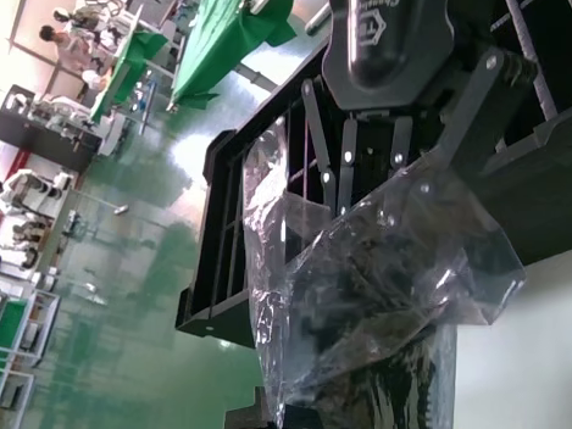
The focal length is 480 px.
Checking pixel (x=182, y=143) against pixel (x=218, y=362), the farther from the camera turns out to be pixel (x=182, y=143).
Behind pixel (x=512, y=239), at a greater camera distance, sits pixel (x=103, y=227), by 549 cm.
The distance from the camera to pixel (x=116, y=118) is 644 cm.
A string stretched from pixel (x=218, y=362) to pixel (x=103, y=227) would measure 406 cm.
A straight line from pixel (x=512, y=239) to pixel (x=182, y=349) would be 264 cm long.
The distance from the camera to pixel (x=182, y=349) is 281 cm.
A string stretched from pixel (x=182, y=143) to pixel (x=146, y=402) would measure 246 cm.
